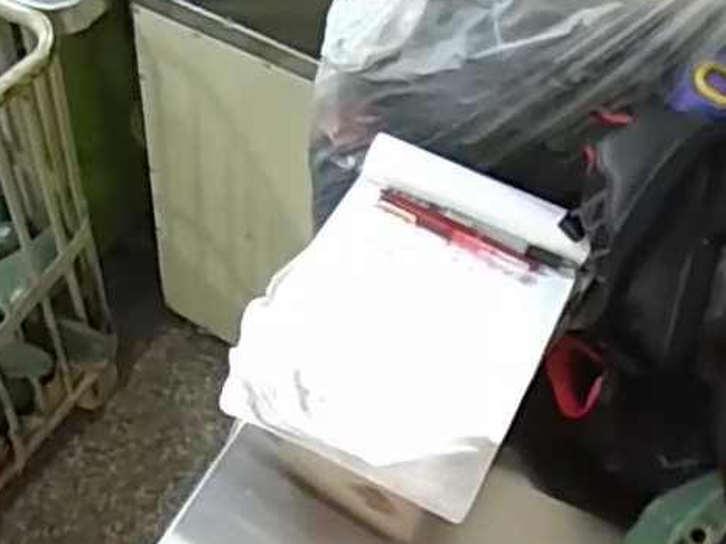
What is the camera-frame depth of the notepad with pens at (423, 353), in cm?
70.0
